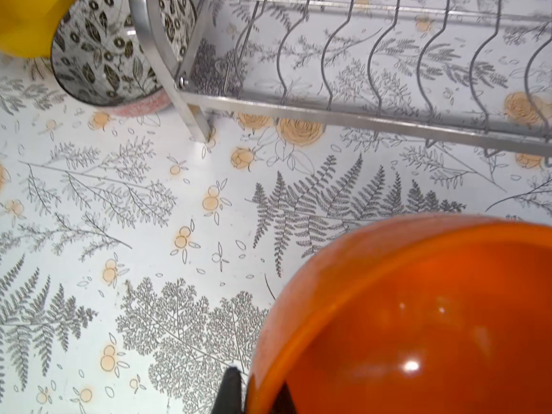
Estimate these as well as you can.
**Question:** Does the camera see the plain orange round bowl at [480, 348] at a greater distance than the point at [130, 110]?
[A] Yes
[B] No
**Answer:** [B]

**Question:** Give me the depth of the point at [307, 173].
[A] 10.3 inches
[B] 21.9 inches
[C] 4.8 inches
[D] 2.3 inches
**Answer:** [A]

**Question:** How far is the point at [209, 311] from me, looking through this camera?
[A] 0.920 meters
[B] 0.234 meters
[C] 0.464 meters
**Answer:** [B]

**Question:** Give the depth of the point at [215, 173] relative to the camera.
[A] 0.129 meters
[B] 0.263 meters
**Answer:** [B]

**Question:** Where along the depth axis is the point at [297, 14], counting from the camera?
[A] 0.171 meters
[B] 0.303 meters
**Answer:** [B]

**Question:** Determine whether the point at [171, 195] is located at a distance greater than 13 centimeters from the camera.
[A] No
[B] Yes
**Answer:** [B]

